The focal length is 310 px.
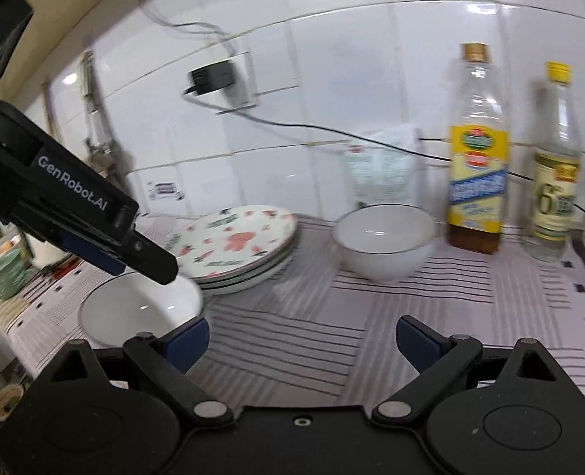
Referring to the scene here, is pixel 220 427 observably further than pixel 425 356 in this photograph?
No

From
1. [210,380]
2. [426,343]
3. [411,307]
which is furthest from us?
[411,307]

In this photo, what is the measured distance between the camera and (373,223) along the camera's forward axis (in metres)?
0.388

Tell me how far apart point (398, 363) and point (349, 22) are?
16.94 inches

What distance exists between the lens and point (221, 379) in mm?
272

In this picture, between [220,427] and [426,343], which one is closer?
[220,427]

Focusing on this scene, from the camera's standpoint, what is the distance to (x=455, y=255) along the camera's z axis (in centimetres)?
36.7

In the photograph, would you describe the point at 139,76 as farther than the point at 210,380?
Yes

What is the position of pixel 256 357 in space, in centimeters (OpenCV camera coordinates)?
(-3.6, 11.8, 29.0)

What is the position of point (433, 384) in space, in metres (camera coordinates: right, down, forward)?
(0.033, 0.035, 0.062)

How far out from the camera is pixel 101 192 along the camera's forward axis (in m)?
0.107

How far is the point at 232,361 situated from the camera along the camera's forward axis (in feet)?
0.954

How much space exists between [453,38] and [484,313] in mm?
348

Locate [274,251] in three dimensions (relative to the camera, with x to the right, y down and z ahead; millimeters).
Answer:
(-21, 16, 355)

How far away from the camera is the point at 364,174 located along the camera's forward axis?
419 millimetres

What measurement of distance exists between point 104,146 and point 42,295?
1.298 ft

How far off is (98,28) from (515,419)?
2.895 ft

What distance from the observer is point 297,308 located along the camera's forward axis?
1.120 feet

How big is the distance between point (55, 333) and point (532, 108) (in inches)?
30.92

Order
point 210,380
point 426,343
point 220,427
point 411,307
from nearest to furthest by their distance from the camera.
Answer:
point 220,427, point 426,343, point 210,380, point 411,307

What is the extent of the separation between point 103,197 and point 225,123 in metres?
0.456

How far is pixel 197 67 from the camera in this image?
48.2cm

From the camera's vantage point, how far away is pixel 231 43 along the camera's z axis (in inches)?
17.17
